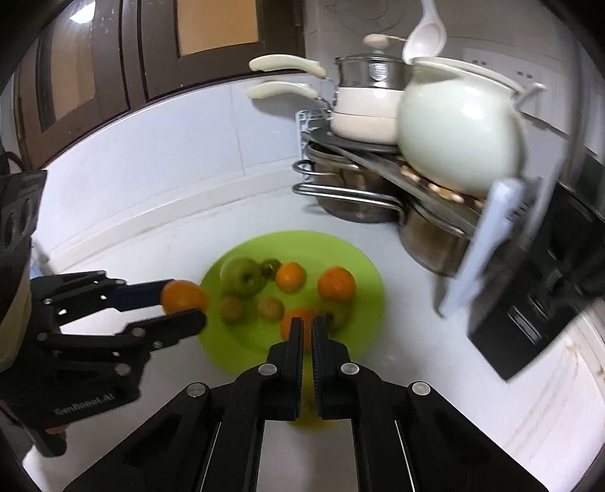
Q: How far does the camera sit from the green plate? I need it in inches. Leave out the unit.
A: 8.5
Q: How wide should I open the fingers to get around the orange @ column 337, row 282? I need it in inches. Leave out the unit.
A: 1.6
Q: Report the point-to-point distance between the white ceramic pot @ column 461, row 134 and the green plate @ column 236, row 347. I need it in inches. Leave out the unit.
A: 11.3
